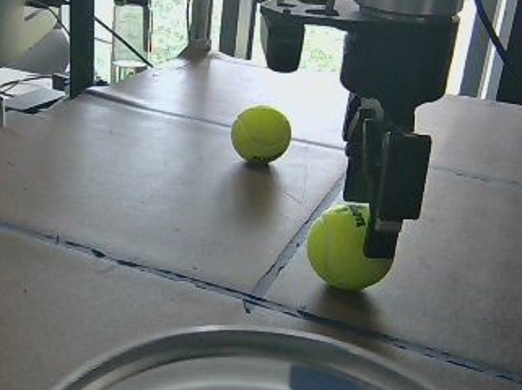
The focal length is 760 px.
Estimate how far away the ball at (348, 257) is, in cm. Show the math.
Physical size ≈ 6.4 cm
Endpoints: (328, 210), (361, 288)
Apparent size = √((361 − 328)² + (288 − 210)²) = 85 px
Depth = focal length × physical size ÷ apparent size = 760 × 6.4 ÷ 85 = 57.2 cm
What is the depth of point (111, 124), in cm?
96.3
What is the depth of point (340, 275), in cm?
57.3
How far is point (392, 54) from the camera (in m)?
0.483
